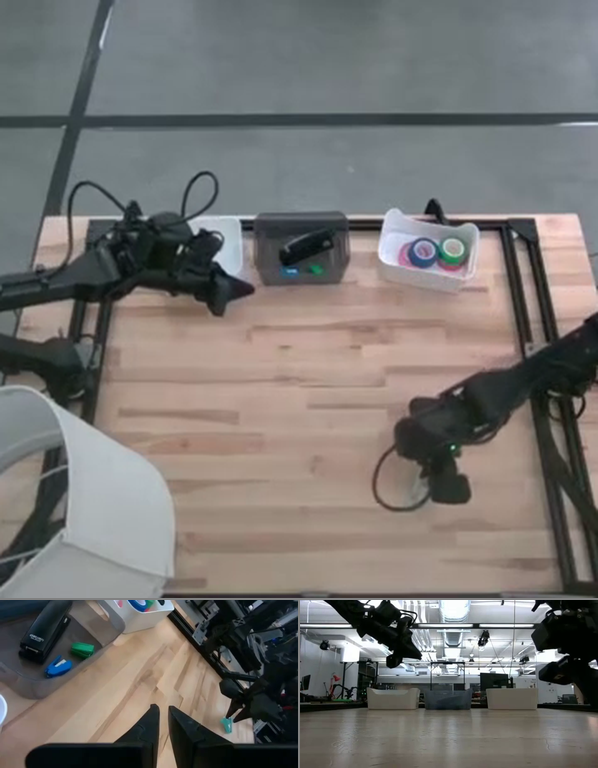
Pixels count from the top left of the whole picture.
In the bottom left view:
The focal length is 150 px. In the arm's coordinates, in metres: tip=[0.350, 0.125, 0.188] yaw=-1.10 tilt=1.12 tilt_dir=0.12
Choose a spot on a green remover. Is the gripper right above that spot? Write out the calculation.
Green remover: at (82, 648)
Going straight down, the gripper lands at: (86, 759)
Error right in the image ≈ -0.065 m
Error up in the image ≈ 0.180 m
Image right, in the arm's axes = (cos(yaw), sin(yaw)) = (cos(-1.10), sin(-1.10)) = (0.454, -0.891)
Image up, in the arm's axes = (-sin(yaw), cos(yaw)) = (0.891, 0.454)
Move = error right × image right + error up × image up = -0.065 × (0.454, -0.891) + 0.180 × (0.891, 0.454) = (0.131, 0.140) m
Goal = tip + move = (0.350, 0.125) + (0.131, 0.140) = (0.481, 0.265) m
Distance to move = √(0.131² + 0.140²) = 0.192 m
Lined up (within 0.02 m)? 0.192 ≥ 0.02, so no
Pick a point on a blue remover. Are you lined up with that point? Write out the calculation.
Blue remover: at (58, 667)
Going straight down, the gripper lands at: (86, 759)
Error right in the image ≈ -0.088 m
Error up in the image ≈ 0.125 m
Image right, in the arm's axes = (cos(yaw), sin(yaw)) = (cos(-1.10), sin(-1.10)) = (0.454, -0.891)
Image up, in the arm's axes = (-sin(yaw), cos(yaw)) = (0.891, 0.454)
Move = error right × image right + error up × image up = -0.088 × (0.454, -0.891) + 0.125 × (0.891, 0.454) = (0.071, 0.135) m
Goal = tip + move = (0.350, 0.125) + (0.071, 0.135) = (0.421, 0.260) m
Distance to move = √(0.071² + 0.135²) = 0.153 m
Lined up (within 0.02 m)? 0.153 ≥ 0.02, so no
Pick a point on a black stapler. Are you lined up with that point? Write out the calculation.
Black stapler: at (44, 633)
Going straight down, the gripper lands at: (86, 759)
Error right in the image ≈ -0.125 m
Error up in the image ≈ 0.160 m
Image right, in the arm's axes = (cos(yaw), sin(yaw)) = (cos(-1.10), sin(-1.10)) = (0.454, -0.891)
Image up, in the arm's axes = (-sin(yaw), cos(yaw)) = (0.891, 0.454)
Move = error right × image right + error up × image up = -0.125 × (0.454, -0.891) + 0.160 × (0.891, 0.454) = (0.086, 0.184) m
Goal = tip + move = (0.350, 0.125) + (0.086, 0.184) = (0.436, 0.309) m
Distance to move = √(0.086² + 0.184²) = 0.203 m
Lined up (within 0.02 m)? 0.203 ≥ 0.02, so no
